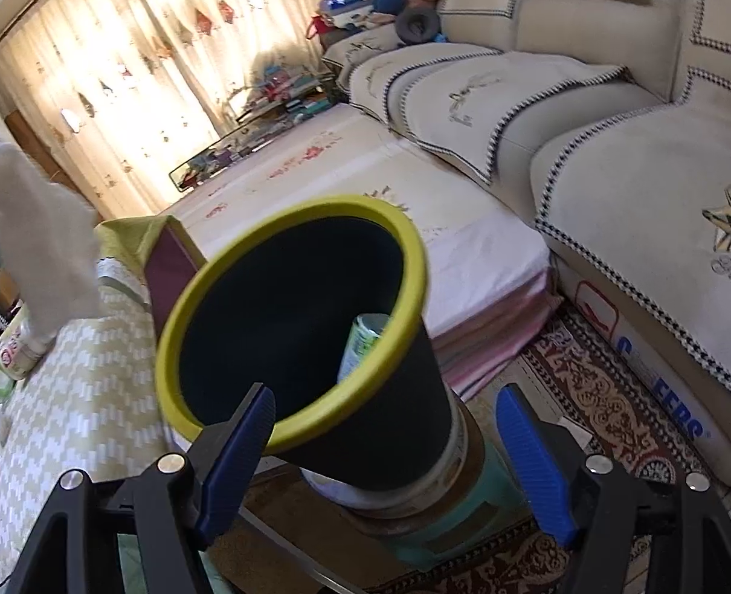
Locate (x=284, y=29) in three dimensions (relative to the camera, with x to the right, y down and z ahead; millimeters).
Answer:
(-600, -1893, 2094)

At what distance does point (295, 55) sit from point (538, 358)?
2.546 metres

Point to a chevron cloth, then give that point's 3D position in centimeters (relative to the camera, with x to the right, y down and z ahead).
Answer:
[86,384], at (-21.3, 6.6, 21.8)

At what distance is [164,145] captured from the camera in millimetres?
2319

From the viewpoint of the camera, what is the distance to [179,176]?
2.300m

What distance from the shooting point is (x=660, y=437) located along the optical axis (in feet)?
1.863

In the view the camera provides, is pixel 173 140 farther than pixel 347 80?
Yes

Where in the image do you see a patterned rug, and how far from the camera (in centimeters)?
[588,402], 70.4 centimeters

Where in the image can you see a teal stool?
(467, 523)

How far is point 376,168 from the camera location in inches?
53.02

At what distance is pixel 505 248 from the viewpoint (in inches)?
32.61

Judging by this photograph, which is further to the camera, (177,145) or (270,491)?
(177,145)

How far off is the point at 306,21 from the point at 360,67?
3.491ft

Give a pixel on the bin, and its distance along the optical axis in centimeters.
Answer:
[292,322], 37.8 centimeters

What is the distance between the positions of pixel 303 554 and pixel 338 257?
493 mm

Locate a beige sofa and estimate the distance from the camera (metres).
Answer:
(690,171), 0.391 metres

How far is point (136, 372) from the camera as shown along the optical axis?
270 mm

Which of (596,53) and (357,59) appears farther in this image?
(357,59)

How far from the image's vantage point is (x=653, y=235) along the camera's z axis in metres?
0.419

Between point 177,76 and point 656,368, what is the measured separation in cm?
302.4

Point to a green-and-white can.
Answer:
(367, 338)

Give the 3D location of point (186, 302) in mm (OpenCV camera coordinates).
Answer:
(-163, 5, 310)

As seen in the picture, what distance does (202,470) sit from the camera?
75mm
